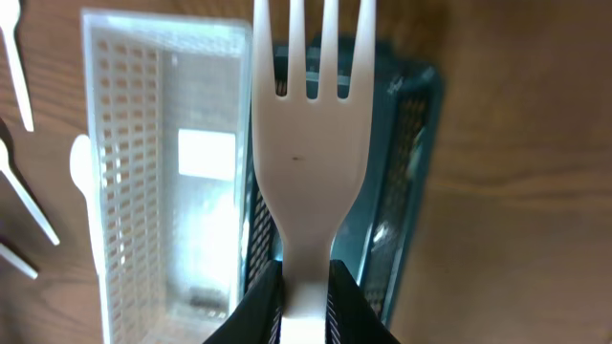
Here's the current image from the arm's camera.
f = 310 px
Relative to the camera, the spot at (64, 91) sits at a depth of 32 cm.
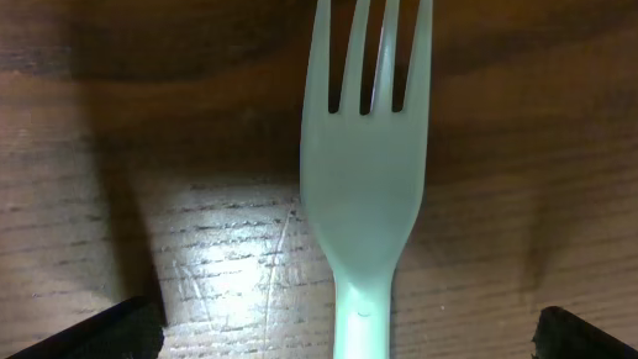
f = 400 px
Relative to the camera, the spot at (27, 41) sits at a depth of 8 cm.
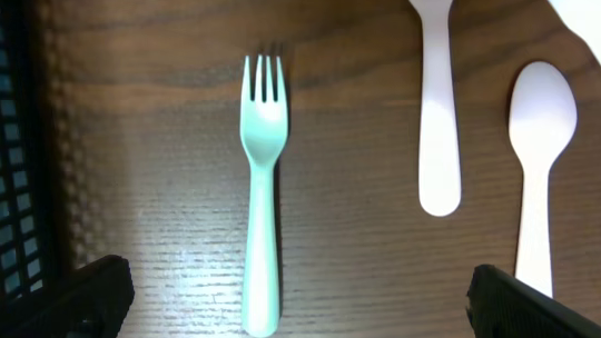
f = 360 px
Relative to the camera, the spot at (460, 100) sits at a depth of 19 cm.
